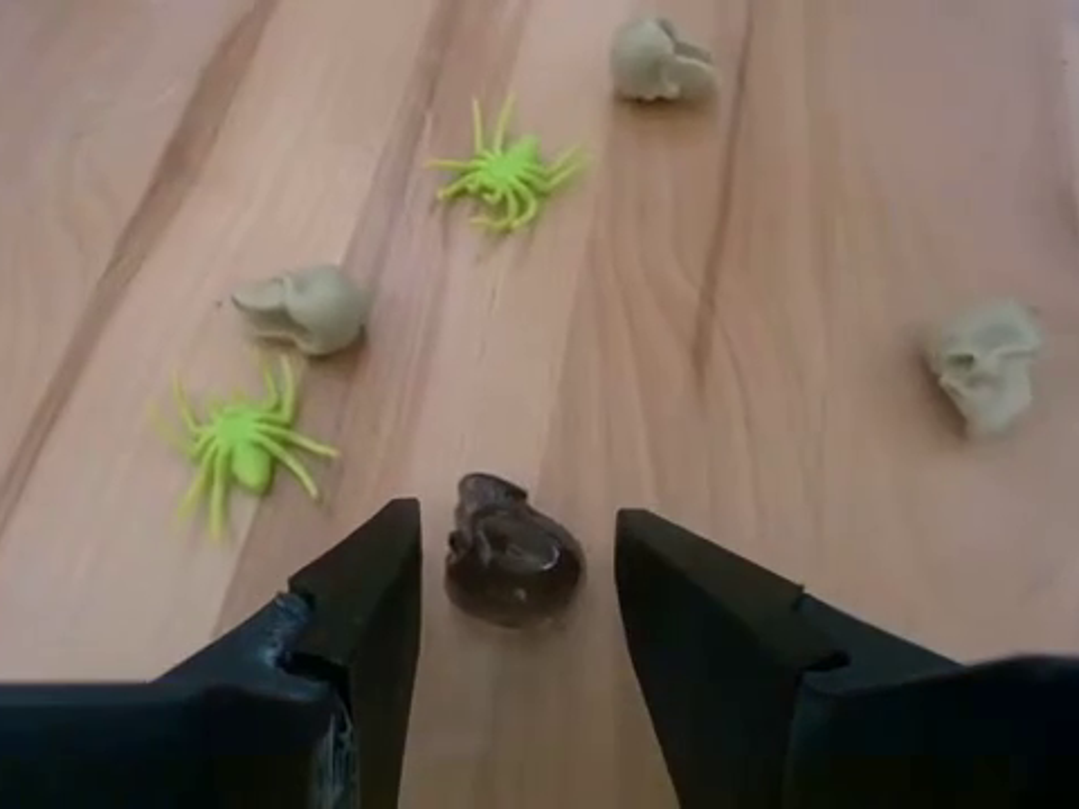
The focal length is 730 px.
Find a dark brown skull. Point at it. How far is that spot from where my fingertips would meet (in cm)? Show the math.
Where the fingertips would meet: pixel (506, 538), depth ≈ 11.0 cm
Dark brown skull: pixel (513, 551), depth ≈ 10.9 cm
Ahead = object depth − fingertip depth = 10.9 − 11.0 = -0.1 cm
Right of the fingertips ≈ 0.1 cm
Down from the fingertips ≈ 0.2 cm
Total distance = √(ahead² + right² + down²) = √((-0.1)² + 0.1² + 0.2²) = 0.2 cm
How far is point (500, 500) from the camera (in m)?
0.11
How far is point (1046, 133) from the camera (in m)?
0.15
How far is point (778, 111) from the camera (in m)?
0.16
